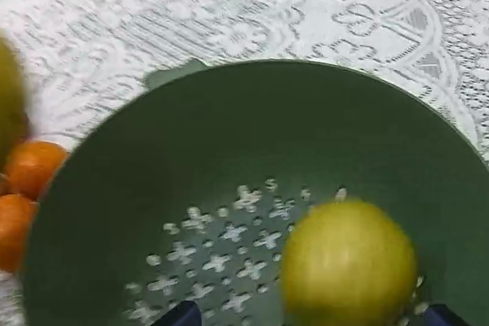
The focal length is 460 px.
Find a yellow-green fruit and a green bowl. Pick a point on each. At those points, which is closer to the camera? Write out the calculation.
Yellow-green fruit: at (349, 272), depth ≈ 18.2 cm
Green bowl: at (184, 196), depth ≈ 25.2 cm
Comparison: 18.2 < 25.2
Answer: yellow-green fruit
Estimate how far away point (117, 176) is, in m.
0.213
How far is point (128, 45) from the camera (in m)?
0.376
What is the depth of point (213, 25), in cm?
38.8
